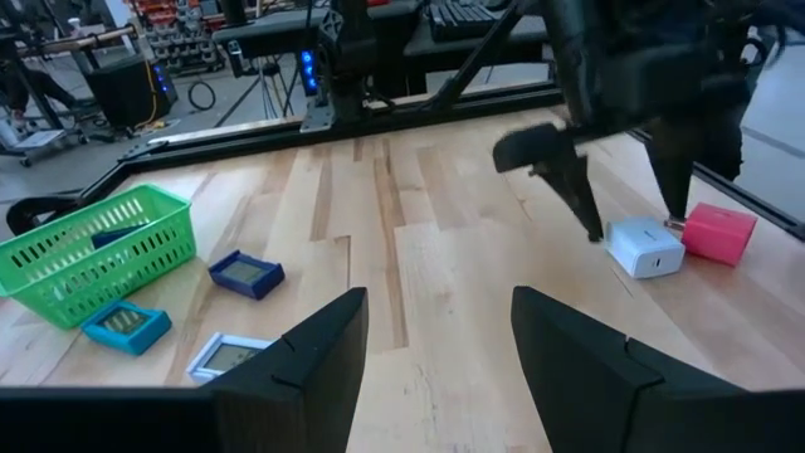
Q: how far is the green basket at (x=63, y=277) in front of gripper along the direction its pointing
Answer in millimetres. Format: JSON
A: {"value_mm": 193}
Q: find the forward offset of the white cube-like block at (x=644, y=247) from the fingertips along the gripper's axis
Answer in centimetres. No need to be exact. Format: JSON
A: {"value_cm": 17}
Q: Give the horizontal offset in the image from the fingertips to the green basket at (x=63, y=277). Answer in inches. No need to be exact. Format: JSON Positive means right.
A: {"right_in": -11}
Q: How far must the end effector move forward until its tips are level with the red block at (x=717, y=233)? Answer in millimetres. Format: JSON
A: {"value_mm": 179}
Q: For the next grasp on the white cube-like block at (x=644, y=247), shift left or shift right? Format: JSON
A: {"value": "right"}
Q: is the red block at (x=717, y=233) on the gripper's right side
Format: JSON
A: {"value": true}
